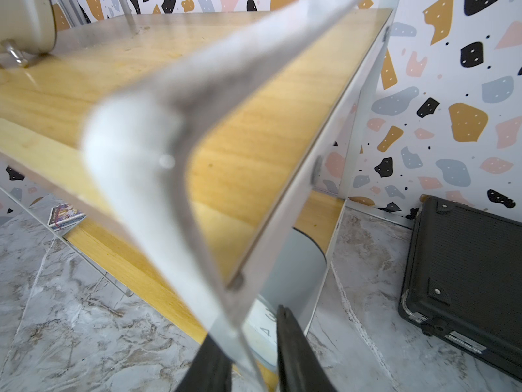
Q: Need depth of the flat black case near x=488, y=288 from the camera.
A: 28.1 centimetres.
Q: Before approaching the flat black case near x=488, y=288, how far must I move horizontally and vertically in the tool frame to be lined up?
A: Right 29.9 centimetres, down 13.8 centimetres.
